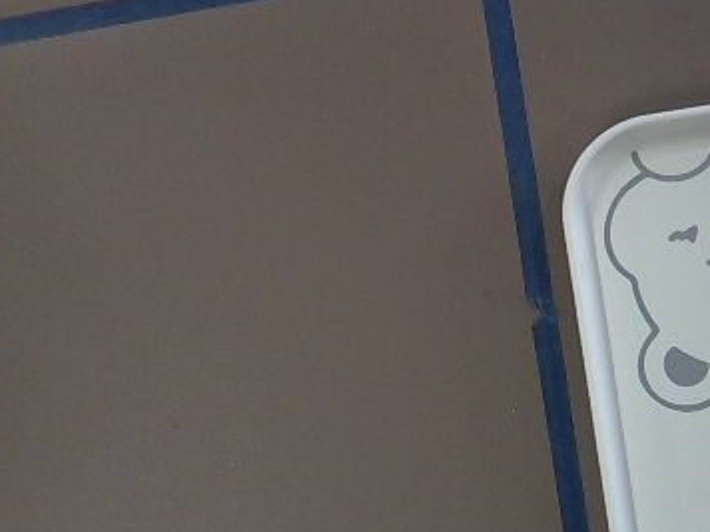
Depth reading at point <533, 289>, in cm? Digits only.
34.4
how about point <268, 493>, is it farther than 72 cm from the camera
no
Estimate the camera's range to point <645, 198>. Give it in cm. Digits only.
33.4
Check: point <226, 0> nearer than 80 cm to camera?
yes
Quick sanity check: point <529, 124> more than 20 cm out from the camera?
yes
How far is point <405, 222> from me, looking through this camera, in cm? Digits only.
35.1
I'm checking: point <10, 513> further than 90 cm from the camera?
no
